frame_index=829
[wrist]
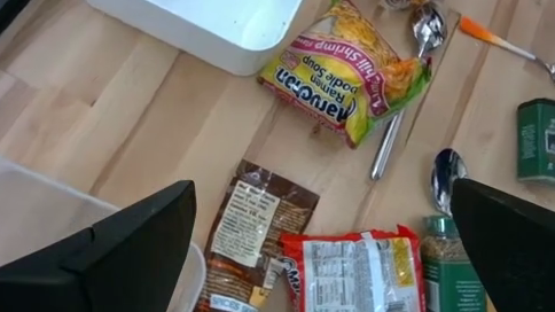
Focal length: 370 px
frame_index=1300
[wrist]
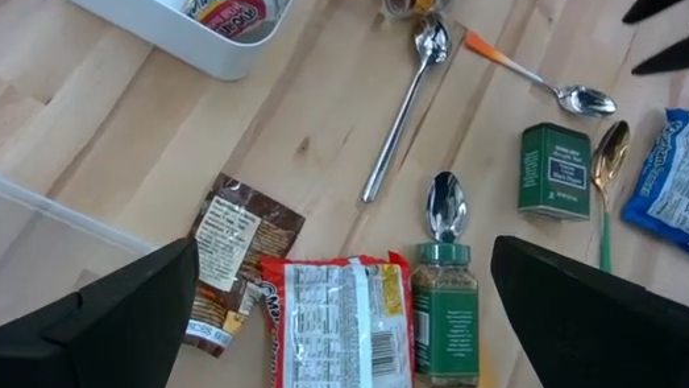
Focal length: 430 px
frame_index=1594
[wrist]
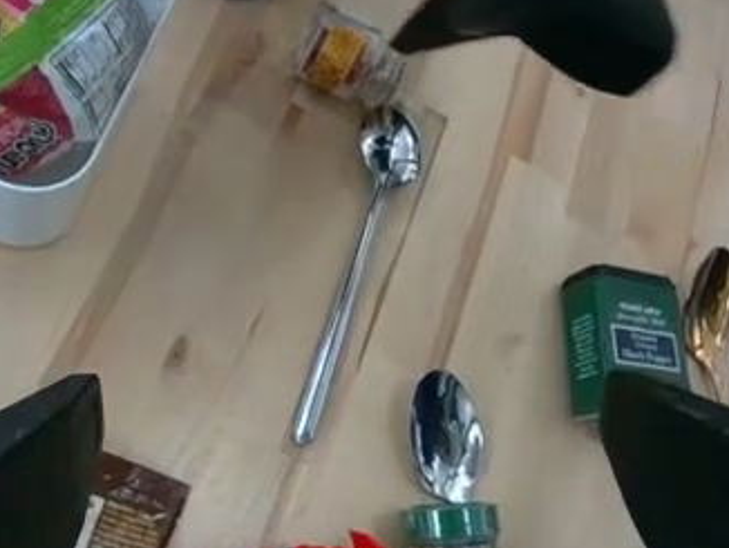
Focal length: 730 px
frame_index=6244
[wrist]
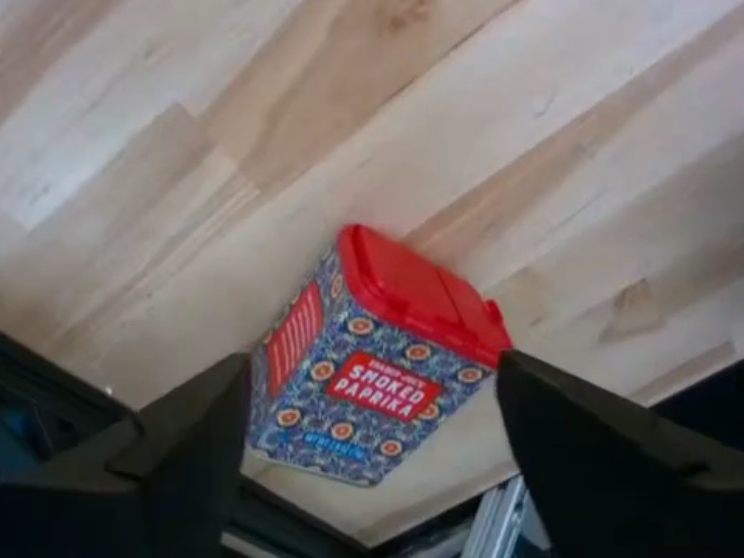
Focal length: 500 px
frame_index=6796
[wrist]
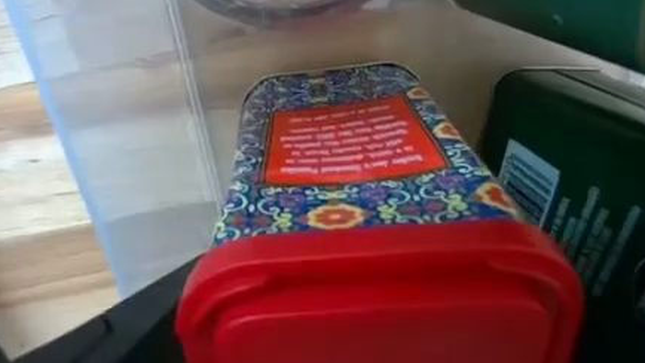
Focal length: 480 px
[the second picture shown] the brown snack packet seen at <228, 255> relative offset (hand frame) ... Left 0.069 meters, down 0.105 meters, forward 0.181 meters
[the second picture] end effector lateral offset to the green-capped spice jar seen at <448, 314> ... Right 0.095 meters
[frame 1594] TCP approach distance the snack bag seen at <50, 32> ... 0.160 meters
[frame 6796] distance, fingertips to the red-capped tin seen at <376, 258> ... 0.054 meters
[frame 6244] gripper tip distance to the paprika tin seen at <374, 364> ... 0.053 meters
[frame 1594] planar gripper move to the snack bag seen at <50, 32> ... Left 0.091 meters, up 0.049 meters
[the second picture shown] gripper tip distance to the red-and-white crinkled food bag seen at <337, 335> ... 0.215 meters
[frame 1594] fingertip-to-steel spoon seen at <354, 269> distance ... 0.266 meters
